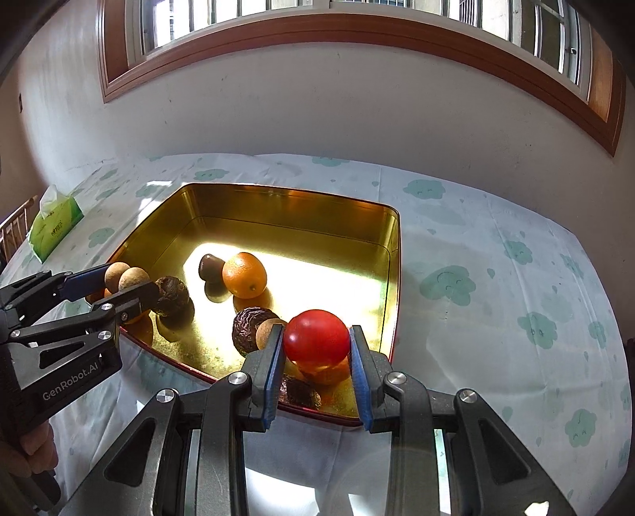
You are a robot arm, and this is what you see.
### If a tool must reach the brown fruit at pixel (133, 276) from the side facing the red tomato at pixel (316, 339), is that left or right, from the camera's view?
right

### Does a tool sliding straight from the orange at pixel (243, 271) to the brown fruit at pixel (133, 276) move toward the image's right edge?
no

